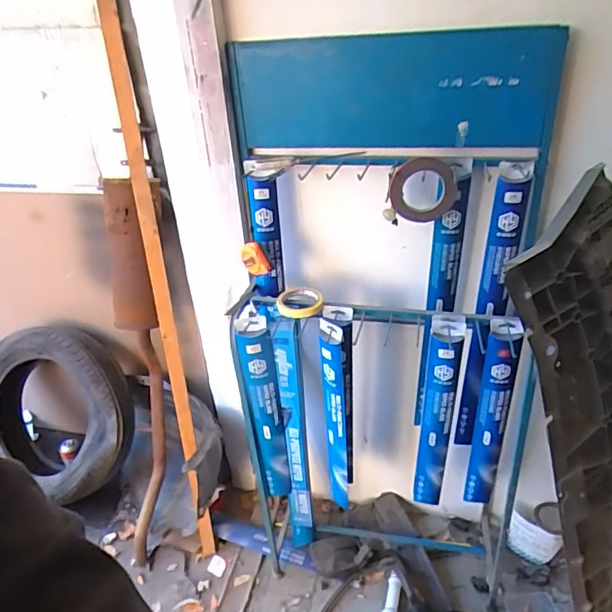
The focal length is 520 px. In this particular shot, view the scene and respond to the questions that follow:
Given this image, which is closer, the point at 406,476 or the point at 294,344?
the point at 294,344

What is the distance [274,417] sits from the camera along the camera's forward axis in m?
1.177

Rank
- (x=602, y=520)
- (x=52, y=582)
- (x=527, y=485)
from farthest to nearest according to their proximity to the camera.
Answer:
(x=527, y=485) > (x=602, y=520) > (x=52, y=582)

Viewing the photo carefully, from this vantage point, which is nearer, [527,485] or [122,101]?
[122,101]

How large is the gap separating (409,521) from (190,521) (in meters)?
0.661

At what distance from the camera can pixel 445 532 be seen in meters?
1.560

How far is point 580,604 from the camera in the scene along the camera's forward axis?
1161 mm

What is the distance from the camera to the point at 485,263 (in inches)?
41.69

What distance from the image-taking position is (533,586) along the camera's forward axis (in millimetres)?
1395

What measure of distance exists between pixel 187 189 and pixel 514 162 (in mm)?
700

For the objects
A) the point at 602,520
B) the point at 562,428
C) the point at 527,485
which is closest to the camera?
the point at 562,428

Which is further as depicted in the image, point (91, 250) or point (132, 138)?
point (91, 250)

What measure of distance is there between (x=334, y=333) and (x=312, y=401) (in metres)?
0.516

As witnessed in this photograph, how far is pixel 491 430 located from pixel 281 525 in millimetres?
758

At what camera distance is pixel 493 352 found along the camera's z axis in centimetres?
101.0

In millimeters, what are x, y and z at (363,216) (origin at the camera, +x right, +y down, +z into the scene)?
(116, -181, 1040)

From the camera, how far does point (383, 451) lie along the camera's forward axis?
149.8cm

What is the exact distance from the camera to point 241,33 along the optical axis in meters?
0.909

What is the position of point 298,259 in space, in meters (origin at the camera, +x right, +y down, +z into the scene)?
(-0.016, -0.107, 1.199)

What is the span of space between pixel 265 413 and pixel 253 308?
25.5 cm

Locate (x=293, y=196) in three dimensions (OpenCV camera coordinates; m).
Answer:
(-0.025, -0.223, 1.043)

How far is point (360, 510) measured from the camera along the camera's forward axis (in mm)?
1579

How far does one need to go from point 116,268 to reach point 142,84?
48.4 cm
